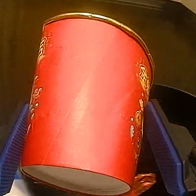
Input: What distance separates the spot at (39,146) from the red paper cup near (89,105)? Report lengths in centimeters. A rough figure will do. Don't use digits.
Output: Three centimetres
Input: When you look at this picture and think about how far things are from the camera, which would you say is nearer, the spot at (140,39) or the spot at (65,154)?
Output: The spot at (65,154)
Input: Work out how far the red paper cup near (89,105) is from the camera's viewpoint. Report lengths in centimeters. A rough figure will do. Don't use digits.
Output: Ten centimetres
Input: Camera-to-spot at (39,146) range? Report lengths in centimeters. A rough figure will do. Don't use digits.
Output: Nine centimetres
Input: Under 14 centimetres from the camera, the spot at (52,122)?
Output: Yes
